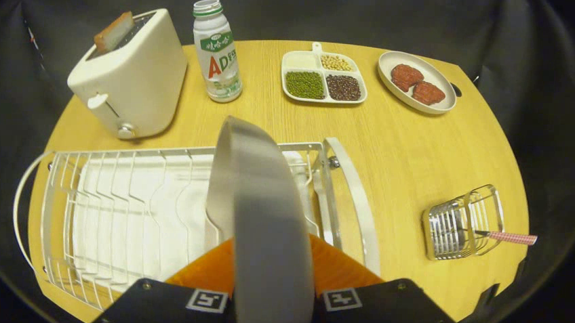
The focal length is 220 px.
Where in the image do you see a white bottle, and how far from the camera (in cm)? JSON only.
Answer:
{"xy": [217, 53], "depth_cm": 25.0}

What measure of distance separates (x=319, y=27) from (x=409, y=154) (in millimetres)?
420

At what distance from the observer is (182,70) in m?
0.343

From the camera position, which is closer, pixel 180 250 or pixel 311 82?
pixel 180 250

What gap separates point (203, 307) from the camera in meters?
0.057

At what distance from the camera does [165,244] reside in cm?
23.8

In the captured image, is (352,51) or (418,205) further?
(352,51)

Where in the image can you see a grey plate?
[265,235]

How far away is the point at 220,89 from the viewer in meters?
0.320

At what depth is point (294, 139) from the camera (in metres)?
0.331

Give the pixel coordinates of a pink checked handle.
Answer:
[509,237]

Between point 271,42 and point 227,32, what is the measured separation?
259 millimetres

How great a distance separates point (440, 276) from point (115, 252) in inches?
18.79

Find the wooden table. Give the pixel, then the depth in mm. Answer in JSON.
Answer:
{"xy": [414, 147], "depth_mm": 340}

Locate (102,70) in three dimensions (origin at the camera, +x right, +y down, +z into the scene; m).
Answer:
(-0.215, -0.117, 0.167)

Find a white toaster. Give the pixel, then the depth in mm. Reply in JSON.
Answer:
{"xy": [133, 76], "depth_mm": 200}

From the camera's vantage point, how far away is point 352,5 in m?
0.398

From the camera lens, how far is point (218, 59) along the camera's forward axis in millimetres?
261

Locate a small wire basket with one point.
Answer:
[458, 225]

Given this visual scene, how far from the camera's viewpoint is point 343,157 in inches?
7.37

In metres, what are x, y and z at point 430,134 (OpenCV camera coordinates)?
(0.274, -0.055, 0.358)

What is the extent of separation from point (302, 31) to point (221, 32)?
34.0 cm

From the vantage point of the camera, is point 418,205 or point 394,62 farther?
point 394,62
